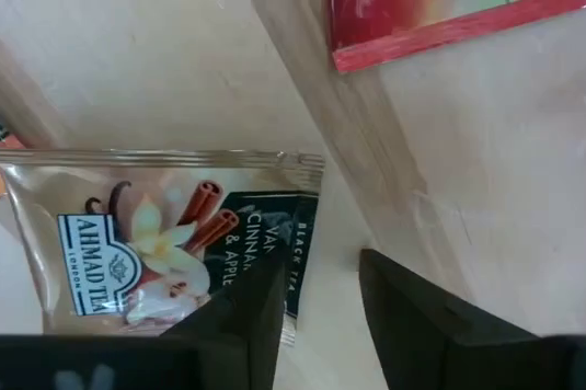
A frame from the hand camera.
(1) Is the pale beige sachet located at x=144, y=237 less than 9 cm from where the fingers end? True or false?
Solution: True.
(2) What side-to-side motion aligns the claw with the dark label located at x=276, y=229? Answer in a sentence.
Solution: My estimate is 1.3 cm left.
(3) Please report the up or down distance, in the wrist camera image, between the gripper's pointing line and the dark label located at x=276, y=229. Tell me briefly.
Solution: Around 1.8 cm up, I think.
